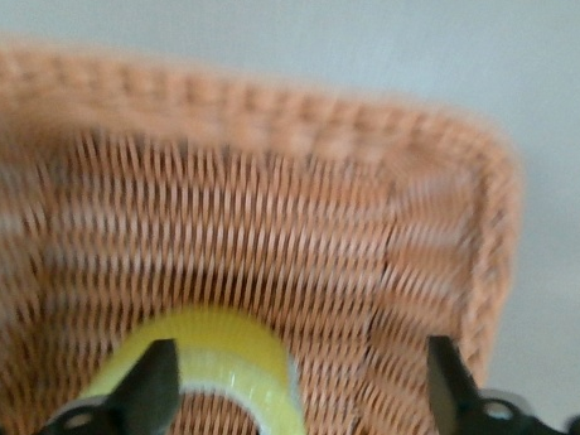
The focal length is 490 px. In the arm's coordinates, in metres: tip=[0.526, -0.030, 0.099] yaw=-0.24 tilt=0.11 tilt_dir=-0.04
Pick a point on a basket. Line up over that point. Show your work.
Basket: at (111, 191)
Going straight down, the gripper lands at: (293, 275)
Error right in the picture ≈ -0.087 m
Error up in the picture ≈ 0.047 m
Picture right, in the arm's axes = (cos(yaw), sin(yaw)) = (cos(-0.24), sin(-0.24)) = (0.971, -0.238)
Picture up, in the arm's axes = (-sin(yaw), cos(yaw)) = (0.238, 0.971)
Move = error right × picture right + error up × picture up = -0.087 × (0.971, -0.238) + 0.047 × (0.238, 0.971) = (-0.073, 0.066) m
Goal = tip + move = (0.526, -0.030) + (-0.073, 0.066) = (0.453, 0.036) m
Distance to move = √((-0.073)² + 0.066²) = 0.098 m
Lined up to begin with (within 0.02 m)? 0.098 ≥ 0.02, so no
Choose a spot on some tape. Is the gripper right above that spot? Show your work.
Tape: at (232, 358)
Going straight down, the gripper lands at: (293, 275)
Error right in the picture ≈ -0.028 m
Error up in the picture ≈ -0.022 m
Picture right, in the arm's axes = (cos(yaw), sin(yaw)) = (cos(-0.24), sin(-0.24)) = (0.971, -0.238)
Picture up, in the arm's axes = (-sin(yaw), cos(yaw)) = (0.238, 0.971)
Move = error right × picture right + error up × picture up = -0.028 × (0.971, -0.238) + (-0.022) × (0.238, 0.971) = (-0.032, -0.015) m
Goal = tip + move = (0.526, -0.030) + (-0.032, -0.015) = (0.494, -0.045) m
Distance to move = √((-0.032)² + (-0.015)²) = 0.035 m
Lined up (within 0.02 m)? 0.035 ≥ 0.02, so no
